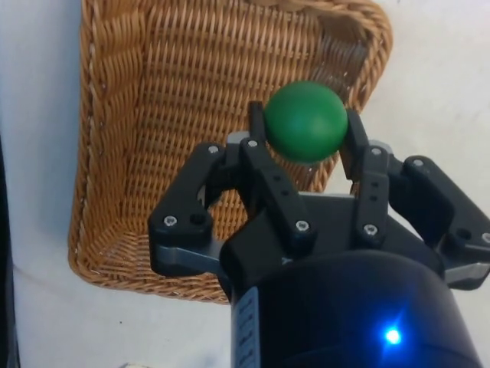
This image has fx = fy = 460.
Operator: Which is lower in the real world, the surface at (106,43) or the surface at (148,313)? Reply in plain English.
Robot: The surface at (148,313) is lower.
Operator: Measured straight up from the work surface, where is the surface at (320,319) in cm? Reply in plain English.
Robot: It's 29.1 cm up.
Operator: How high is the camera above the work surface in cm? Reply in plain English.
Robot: The camera is at 35.6 cm.
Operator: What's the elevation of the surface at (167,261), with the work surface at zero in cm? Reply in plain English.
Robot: Its height is 24.8 cm.
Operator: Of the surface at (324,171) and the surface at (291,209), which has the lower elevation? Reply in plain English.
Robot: It's the surface at (324,171).
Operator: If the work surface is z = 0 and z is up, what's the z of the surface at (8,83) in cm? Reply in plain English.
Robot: Its height is 0.0 cm.
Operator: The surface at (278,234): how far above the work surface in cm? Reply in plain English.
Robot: Its height is 25.3 cm.
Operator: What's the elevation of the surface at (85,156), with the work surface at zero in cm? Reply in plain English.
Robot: Its height is 6.3 cm.
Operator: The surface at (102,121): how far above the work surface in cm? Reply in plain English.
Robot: Its height is 5.4 cm.
